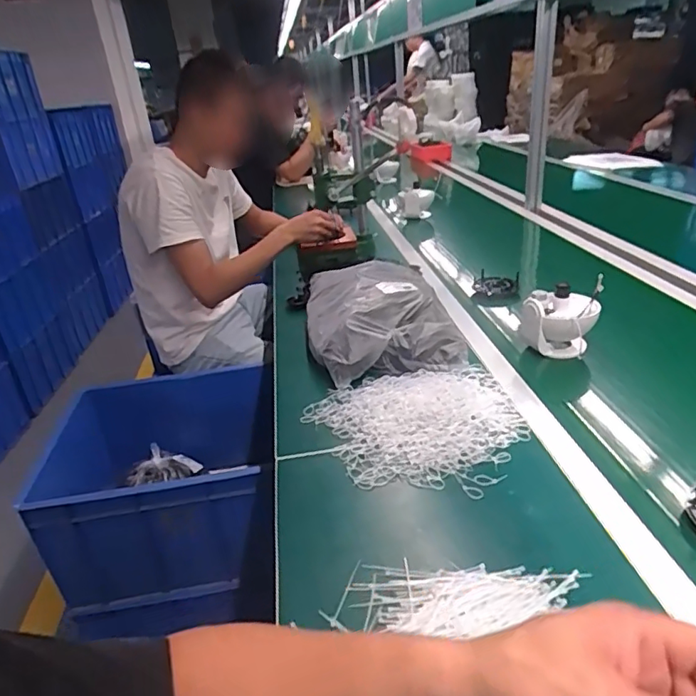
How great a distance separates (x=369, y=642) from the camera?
307 millimetres

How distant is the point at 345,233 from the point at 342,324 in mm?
679

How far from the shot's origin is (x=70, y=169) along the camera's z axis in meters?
2.376

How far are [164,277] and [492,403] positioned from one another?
0.887m

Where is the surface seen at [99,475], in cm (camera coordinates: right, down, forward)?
(-58.9, 30.1, 126.7)

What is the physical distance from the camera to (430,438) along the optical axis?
70.4 cm

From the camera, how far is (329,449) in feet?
2.368

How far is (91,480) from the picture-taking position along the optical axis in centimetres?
125.2

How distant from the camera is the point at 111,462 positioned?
1.275 meters

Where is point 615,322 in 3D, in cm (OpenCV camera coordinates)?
(43.3, -4.2, 86.6)

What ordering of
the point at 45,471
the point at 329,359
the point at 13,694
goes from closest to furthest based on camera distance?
the point at 13,694 < the point at 329,359 < the point at 45,471

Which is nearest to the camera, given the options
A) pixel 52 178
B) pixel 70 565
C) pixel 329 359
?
pixel 329 359

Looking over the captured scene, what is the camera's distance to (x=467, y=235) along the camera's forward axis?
188.9cm

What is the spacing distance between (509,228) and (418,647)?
1.785m

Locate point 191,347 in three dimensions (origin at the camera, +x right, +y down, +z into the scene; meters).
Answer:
(-0.418, -0.001, 1.423)

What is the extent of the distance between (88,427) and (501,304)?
0.975 meters

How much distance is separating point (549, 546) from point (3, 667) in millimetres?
491

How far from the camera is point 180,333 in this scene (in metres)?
1.415

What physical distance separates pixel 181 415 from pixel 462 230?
1.157 m

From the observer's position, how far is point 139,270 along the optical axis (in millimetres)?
1298

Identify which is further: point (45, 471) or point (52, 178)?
point (52, 178)

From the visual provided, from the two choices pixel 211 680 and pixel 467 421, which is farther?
pixel 467 421
